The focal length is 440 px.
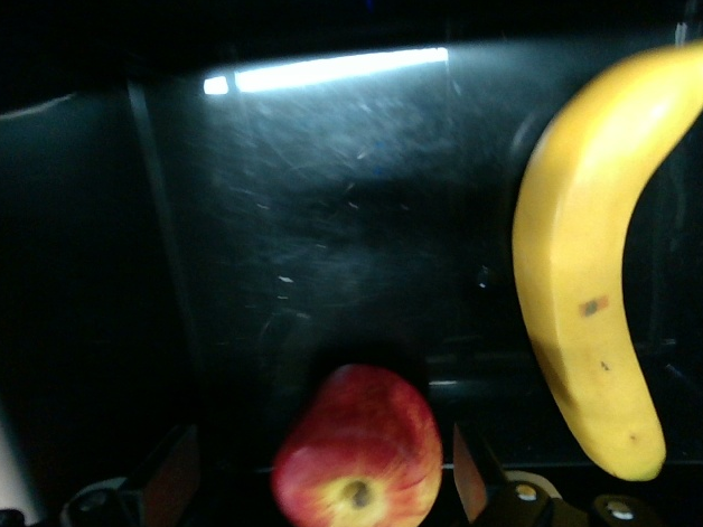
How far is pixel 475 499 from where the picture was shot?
0.394 feet

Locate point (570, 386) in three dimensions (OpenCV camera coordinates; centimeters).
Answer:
(9.0, 5.0, 17.5)

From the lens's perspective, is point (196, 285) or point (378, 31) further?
point (196, 285)

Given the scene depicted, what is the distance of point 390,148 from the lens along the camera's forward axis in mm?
184

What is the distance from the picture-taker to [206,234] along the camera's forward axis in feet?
0.661

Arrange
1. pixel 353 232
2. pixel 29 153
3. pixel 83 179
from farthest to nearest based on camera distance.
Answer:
pixel 353 232 > pixel 83 179 > pixel 29 153

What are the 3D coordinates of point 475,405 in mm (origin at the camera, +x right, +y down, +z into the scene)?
(63, 72, 217)

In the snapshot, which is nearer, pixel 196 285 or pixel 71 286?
pixel 71 286

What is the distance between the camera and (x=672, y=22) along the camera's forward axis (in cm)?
16.2

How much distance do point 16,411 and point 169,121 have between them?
4.82 inches

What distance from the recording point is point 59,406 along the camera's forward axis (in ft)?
0.490

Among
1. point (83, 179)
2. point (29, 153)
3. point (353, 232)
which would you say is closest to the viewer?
point (29, 153)

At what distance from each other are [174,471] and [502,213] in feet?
0.517

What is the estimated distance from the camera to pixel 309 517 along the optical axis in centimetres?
17.3

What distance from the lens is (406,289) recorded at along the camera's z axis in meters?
0.202

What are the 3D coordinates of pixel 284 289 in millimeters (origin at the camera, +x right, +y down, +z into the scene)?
(-32, 12, 207)

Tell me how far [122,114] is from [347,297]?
0.409 ft

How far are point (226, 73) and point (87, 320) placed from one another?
11.2 cm

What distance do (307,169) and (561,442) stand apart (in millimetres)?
187

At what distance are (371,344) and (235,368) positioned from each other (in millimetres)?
71

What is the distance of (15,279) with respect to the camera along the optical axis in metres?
0.136

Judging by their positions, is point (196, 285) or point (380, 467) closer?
point (380, 467)

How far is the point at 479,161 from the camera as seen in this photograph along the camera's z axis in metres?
0.183
